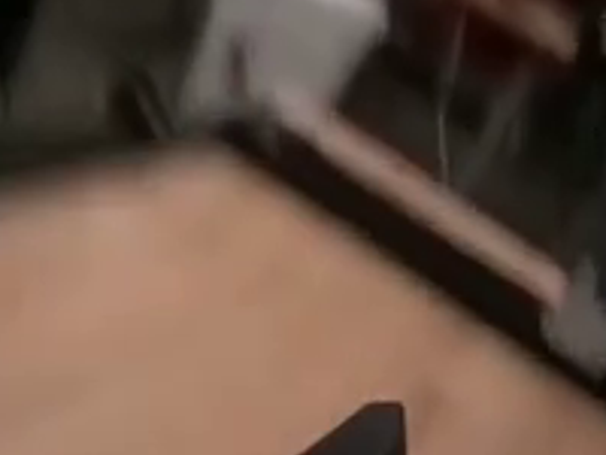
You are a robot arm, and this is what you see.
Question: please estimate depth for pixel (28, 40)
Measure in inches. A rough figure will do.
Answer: 110 inches

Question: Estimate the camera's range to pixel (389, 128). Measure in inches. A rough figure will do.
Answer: 131 inches

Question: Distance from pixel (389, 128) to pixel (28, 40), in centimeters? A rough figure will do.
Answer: 115 centimeters

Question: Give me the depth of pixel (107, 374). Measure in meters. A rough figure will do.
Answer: 0.49 meters

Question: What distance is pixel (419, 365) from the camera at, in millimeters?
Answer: 619 millimeters

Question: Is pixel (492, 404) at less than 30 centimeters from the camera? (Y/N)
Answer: N

